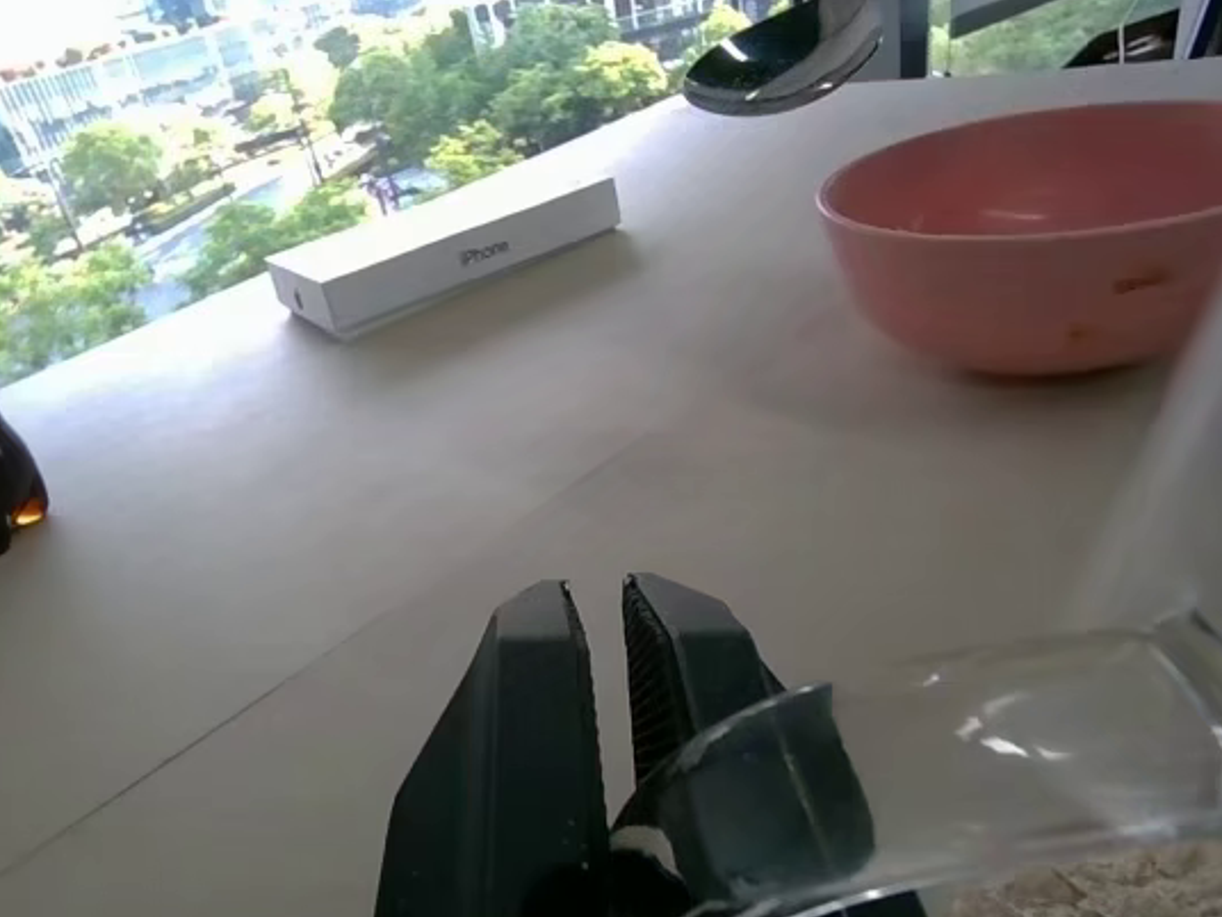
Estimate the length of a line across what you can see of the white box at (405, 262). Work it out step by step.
Actual size: about 18.6 cm
Endpoints: (288, 305), (614, 187)
Size in pixels = sqrt((614 - 288)^2 + (305 - 187)^2) = 347 px
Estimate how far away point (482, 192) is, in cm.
55.4
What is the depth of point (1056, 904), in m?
0.130
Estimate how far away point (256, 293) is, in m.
0.572
